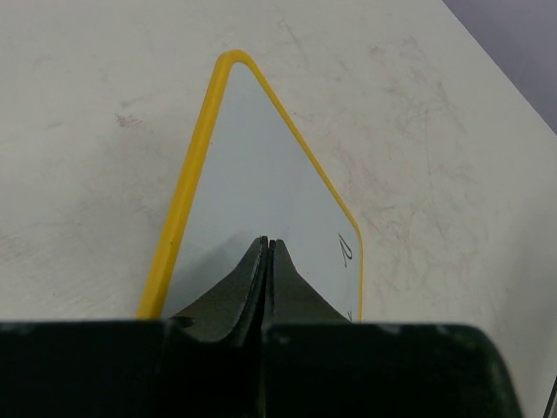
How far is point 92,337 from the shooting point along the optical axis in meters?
0.03

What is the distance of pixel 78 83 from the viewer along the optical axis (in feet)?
0.98

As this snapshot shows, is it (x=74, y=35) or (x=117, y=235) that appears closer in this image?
(x=117, y=235)

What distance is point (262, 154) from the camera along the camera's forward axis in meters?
0.17

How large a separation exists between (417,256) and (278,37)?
277 mm

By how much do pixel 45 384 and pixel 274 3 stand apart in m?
0.49

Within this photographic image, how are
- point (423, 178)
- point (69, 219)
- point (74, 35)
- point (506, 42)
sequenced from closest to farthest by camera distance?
point (69, 219)
point (74, 35)
point (423, 178)
point (506, 42)

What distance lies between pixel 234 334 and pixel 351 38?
1.629 ft

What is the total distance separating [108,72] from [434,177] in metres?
0.35

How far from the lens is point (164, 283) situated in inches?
4.42

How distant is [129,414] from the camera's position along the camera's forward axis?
0.03 metres

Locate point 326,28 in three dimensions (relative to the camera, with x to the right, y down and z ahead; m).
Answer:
(0.060, -0.223, 0.474)

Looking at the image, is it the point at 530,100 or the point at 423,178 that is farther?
the point at 530,100

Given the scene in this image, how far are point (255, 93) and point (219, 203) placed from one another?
0.06 m

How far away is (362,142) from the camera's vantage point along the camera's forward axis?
417 mm

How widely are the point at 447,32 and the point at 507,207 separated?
1.034 ft

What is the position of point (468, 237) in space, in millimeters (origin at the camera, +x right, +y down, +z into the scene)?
(212, 31, 430)

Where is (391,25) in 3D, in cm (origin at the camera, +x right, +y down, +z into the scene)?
(16.2, -26.3, 54.8)

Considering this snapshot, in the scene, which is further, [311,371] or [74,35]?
[74,35]

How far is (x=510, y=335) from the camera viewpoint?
0.40 metres

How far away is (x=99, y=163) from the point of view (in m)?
0.28

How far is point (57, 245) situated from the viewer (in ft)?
0.81

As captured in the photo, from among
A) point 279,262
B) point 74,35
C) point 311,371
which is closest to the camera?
point 311,371
